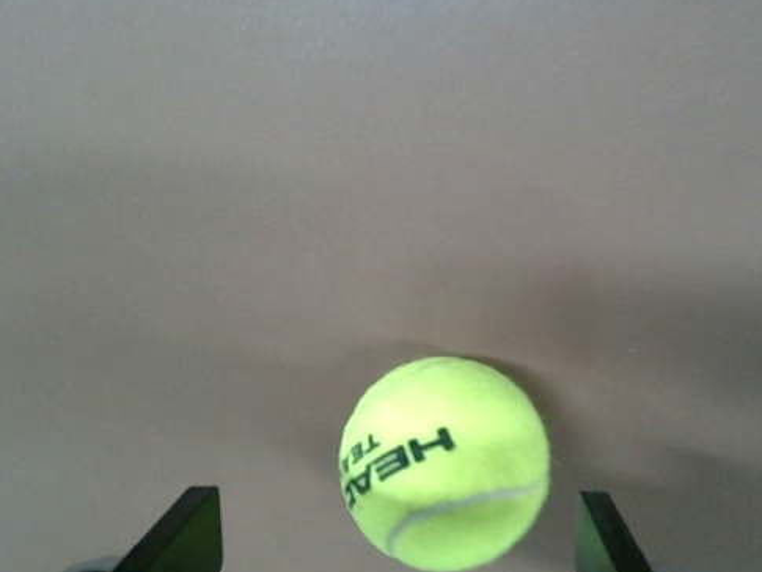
> What's the grasp width for the tennis ball? Use inches.
2.6 inches
